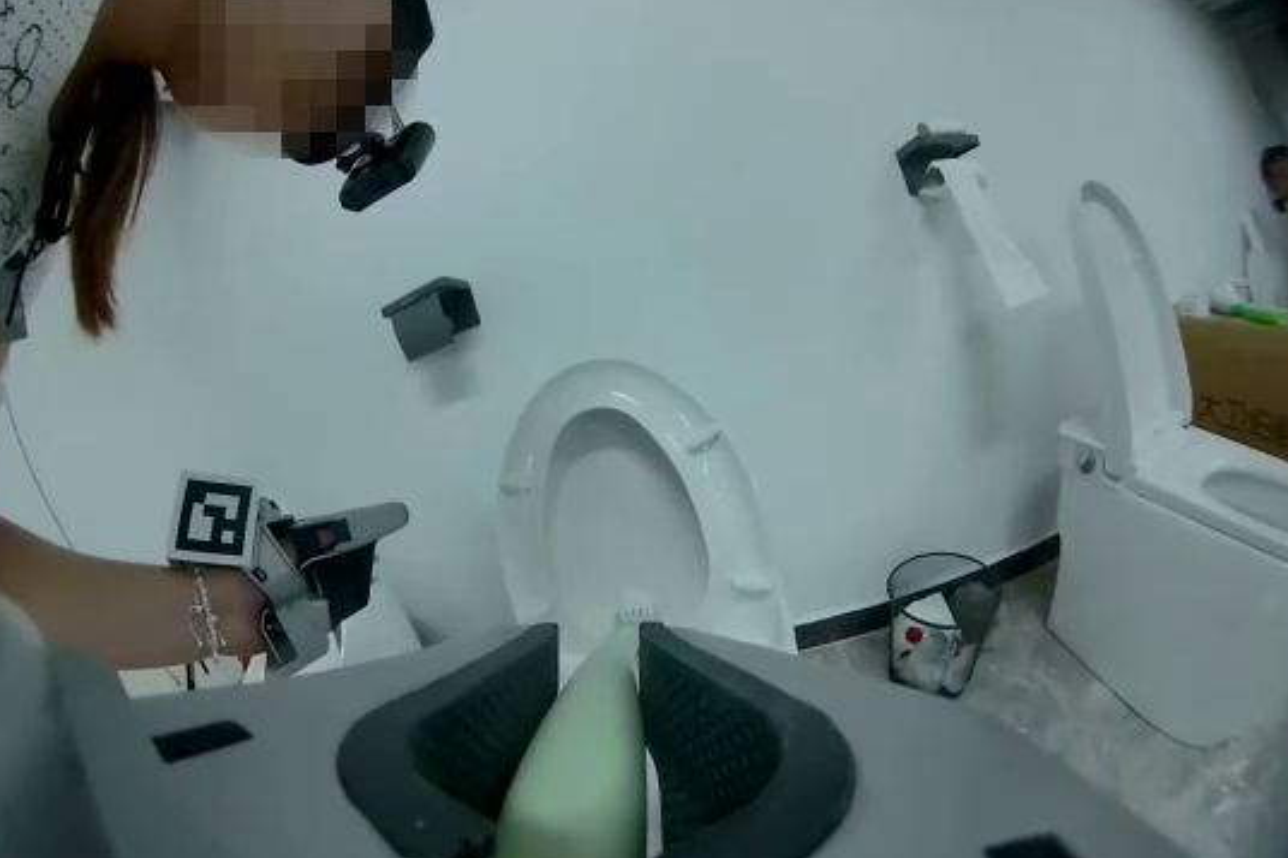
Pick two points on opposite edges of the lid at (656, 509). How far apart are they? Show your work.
Real size ≈ 33.8 cm
Endpoints: (498, 526), (754, 499)
Size in the image = √((754 - 498)² + (526 - 499)²) = 257 px
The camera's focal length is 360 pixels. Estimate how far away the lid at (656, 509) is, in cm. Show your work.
Distance from the camera = focal length × real size / size in the image = 360 × 33.8 / 257 = 47.3 cm
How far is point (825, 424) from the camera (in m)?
0.673
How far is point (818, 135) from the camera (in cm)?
52.5
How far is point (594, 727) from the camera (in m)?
0.086
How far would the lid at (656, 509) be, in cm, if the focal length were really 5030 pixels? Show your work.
Distance from the camera = focal length × real size / size in the image = 5030 × 33.8 / 257 = 661.5 cm
